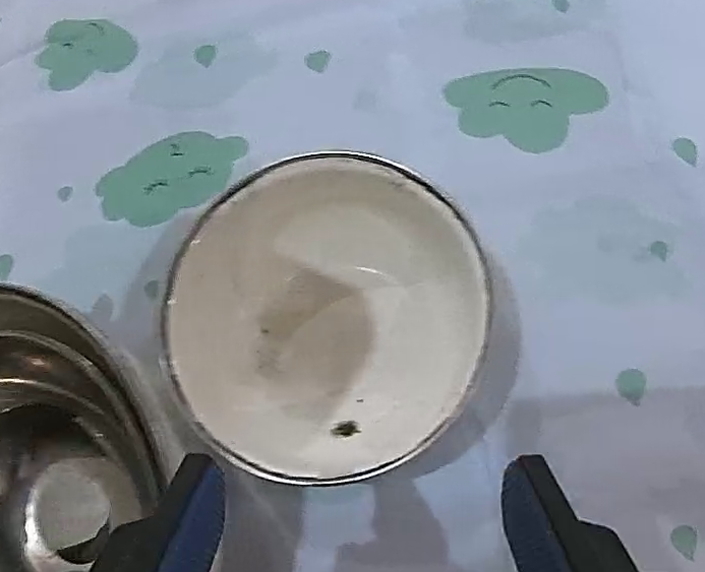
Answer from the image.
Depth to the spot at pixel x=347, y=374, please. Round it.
23 cm
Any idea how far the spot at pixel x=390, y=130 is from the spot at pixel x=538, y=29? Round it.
9 cm
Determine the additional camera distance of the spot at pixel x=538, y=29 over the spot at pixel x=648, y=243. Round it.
4 cm
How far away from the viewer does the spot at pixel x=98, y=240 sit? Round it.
26 cm
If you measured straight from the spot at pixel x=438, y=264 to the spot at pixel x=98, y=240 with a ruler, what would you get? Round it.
15 cm
